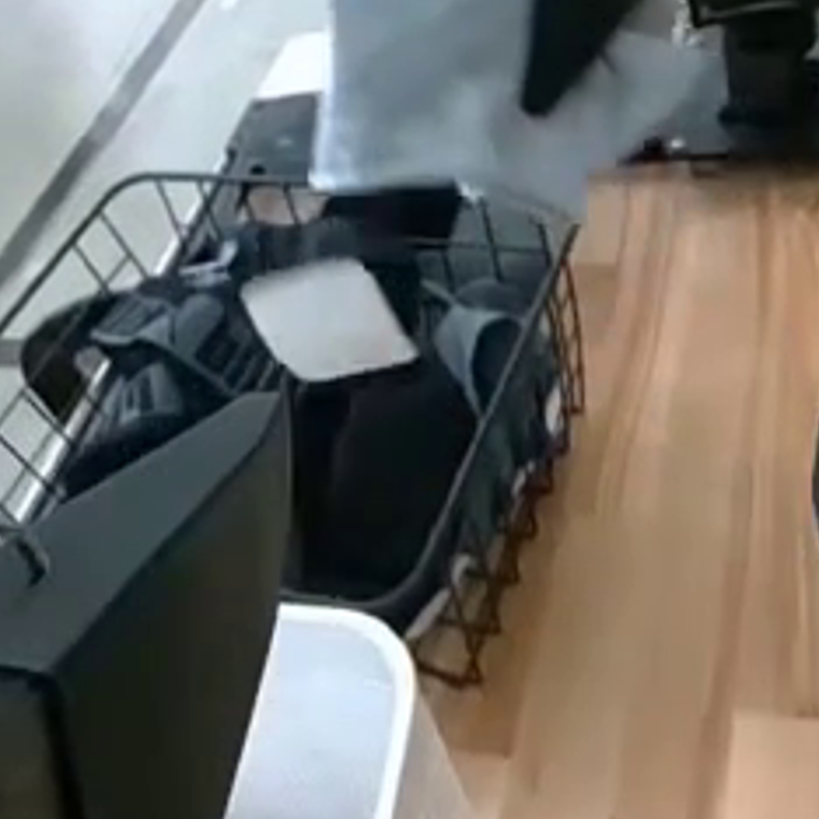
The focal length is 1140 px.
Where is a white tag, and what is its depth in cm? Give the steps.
Pixel: (320, 313)
Endpoints: (261, 335), (391, 306)
Apparent size = √((391 − 261)² + (335 − 306)²) = 133 px
Actual size ≈ 6.0 cm
Depth = focal length × actual size / apparent size = 1140 × 6.0 / 133 = 51.4 cm
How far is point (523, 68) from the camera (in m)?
0.316
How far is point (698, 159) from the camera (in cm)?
70.2
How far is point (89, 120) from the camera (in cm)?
280.1
